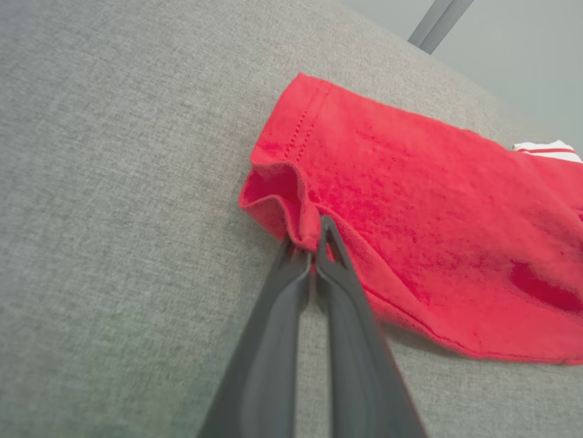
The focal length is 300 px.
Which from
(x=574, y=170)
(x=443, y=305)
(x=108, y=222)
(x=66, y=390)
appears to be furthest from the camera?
(x=574, y=170)

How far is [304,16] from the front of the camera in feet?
0.773

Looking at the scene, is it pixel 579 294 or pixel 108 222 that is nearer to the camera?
pixel 108 222

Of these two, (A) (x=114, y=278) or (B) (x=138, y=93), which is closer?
(A) (x=114, y=278)

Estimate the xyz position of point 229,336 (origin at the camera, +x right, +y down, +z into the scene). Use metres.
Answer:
(-0.021, 0.041, 0.105)

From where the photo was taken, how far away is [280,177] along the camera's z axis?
112 millimetres

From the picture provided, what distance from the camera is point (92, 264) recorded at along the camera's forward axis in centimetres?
9.9

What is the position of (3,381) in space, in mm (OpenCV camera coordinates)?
(-80, 45, 81)

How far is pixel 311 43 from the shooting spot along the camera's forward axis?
21.4cm

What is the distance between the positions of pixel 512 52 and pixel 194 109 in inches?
30.71

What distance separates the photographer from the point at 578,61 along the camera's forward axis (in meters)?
0.596

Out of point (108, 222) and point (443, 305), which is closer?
point (108, 222)

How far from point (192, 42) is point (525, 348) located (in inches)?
9.43

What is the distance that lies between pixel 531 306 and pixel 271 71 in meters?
0.196

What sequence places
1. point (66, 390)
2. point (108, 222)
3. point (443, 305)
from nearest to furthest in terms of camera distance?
point (66, 390) → point (108, 222) → point (443, 305)

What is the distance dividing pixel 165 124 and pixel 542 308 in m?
0.211

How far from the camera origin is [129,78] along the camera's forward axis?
13.6cm

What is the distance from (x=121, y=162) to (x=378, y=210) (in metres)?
0.104

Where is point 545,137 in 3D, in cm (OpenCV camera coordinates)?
(30.1, -9.7, 32.8)

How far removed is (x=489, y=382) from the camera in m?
0.134

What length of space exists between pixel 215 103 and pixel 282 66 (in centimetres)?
6.2

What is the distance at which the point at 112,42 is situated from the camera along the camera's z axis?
0.142m

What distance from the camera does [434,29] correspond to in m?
0.602
